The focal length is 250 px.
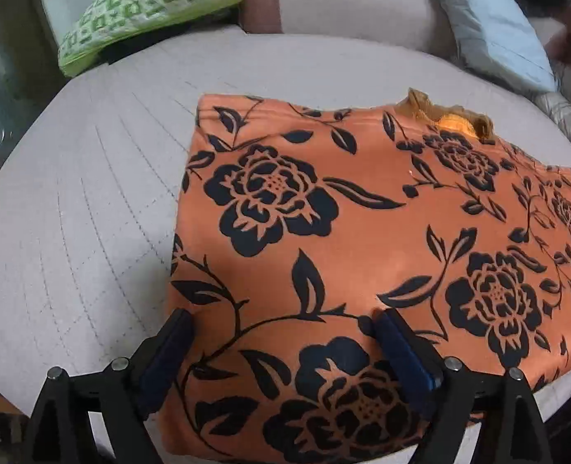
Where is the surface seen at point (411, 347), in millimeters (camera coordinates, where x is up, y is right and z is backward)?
(-41, 46, -77)

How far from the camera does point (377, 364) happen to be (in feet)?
0.306

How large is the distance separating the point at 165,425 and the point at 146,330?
0.156ft

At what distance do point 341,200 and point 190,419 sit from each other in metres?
0.130

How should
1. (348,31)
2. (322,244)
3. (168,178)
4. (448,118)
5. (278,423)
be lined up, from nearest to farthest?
(278,423)
(322,244)
(168,178)
(448,118)
(348,31)

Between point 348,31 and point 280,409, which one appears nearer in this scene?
point 280,409

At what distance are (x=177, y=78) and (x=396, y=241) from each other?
0.889 feet

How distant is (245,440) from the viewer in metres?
0.077

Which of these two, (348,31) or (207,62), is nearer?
(207,62)

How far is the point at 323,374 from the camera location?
0.092 meters

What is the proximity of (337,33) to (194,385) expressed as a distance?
545mm

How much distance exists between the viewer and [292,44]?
11.22 inches

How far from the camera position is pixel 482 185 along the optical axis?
14.7cm

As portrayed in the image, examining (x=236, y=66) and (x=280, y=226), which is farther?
(x=236, y=66)

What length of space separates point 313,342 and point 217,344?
41 mm

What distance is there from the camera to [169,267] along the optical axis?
0.119 meters

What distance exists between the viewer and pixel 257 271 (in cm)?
11.3

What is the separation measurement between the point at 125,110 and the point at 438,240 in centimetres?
29.0

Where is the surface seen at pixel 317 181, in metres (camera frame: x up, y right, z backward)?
(0.029, 0.018, -0.140)

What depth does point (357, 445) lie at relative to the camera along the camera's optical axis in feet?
0.247

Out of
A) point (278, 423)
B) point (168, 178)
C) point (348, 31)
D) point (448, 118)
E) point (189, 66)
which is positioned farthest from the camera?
point (348, 31)

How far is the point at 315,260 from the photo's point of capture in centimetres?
11.4

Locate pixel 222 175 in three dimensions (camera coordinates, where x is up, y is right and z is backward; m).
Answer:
(0.033, -0.037, -0.144)
